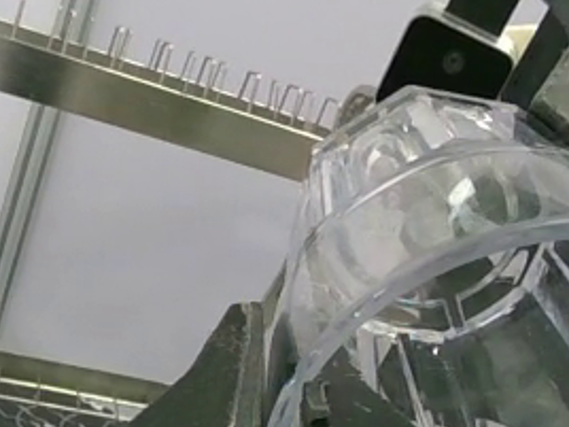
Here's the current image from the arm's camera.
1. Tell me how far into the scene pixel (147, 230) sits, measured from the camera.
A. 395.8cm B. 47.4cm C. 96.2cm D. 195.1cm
C
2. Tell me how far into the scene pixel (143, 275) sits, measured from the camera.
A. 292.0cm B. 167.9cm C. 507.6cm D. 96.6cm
D
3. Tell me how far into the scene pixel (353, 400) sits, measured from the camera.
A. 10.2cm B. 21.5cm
A
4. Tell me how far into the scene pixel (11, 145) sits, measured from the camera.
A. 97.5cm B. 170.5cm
A
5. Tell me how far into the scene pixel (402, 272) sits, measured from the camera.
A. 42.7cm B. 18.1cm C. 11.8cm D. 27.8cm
C
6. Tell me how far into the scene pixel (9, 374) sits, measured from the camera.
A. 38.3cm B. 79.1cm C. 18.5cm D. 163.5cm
B
